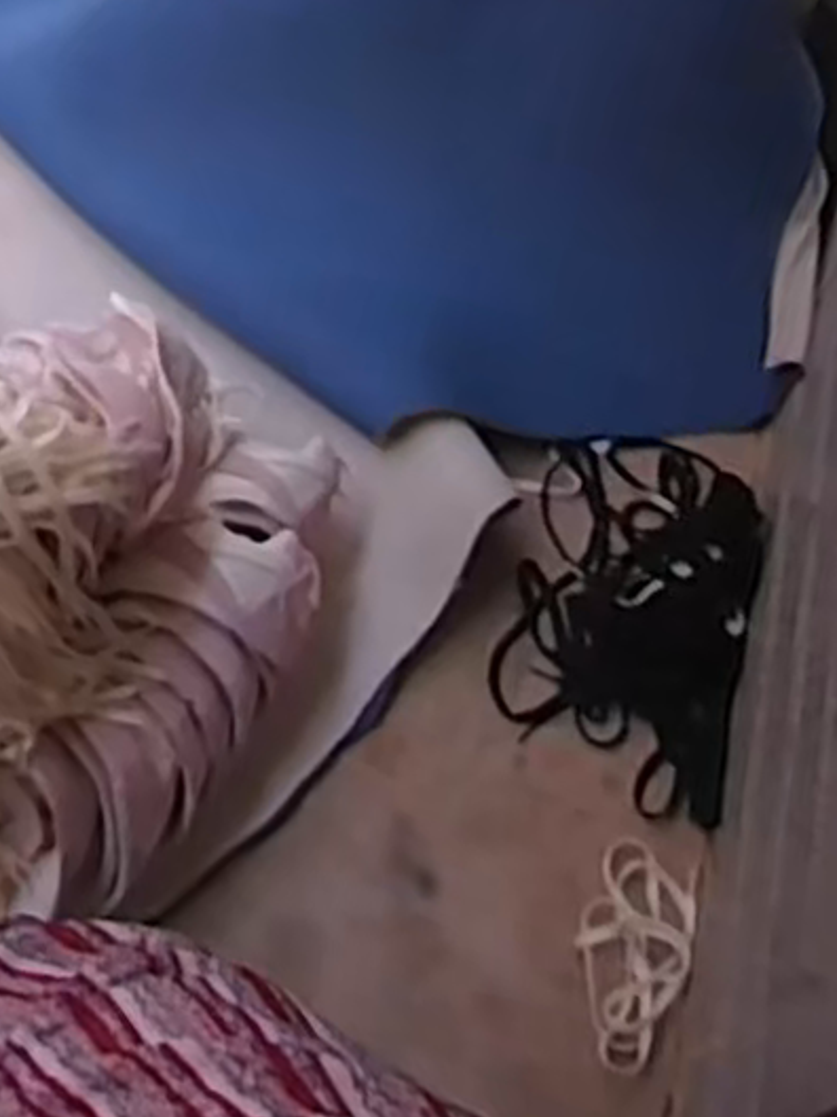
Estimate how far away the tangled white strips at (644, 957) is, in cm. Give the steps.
Edges: (666, 866), (600, 1063)
Real span ≈ 14.2 cm
Span in the image = √((666 - 600)² + (1063 - 866)²) = 208 px
Focal length ≈ 1430 px
Distance from the camera = focal length · real span / span in the image = 1430 · 14.2 / 208 = 97.6 cm
